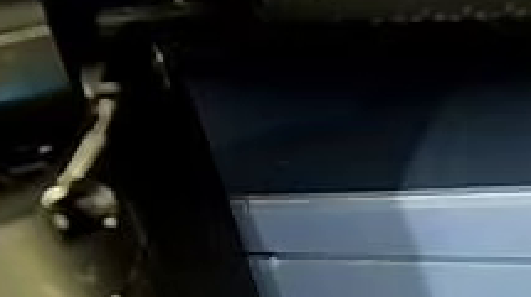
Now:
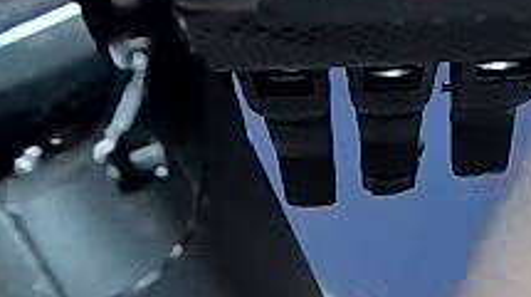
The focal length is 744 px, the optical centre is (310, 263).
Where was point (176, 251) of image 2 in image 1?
moved
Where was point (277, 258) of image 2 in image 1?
on the gripper
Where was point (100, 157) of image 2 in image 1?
moved
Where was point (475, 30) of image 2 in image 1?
on the gripper
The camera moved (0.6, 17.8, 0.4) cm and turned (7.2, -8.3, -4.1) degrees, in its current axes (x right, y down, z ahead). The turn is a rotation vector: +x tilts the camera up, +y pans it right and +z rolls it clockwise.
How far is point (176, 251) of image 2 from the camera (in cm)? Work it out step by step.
Match in image 1: it moved, so can't triangulate
Estimated depth ≈ 6.2 cm
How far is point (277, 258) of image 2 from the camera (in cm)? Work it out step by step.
Match in image 1: it moves with the camera, so can't triangulate
Estimated depth ≈ 7.4 cm
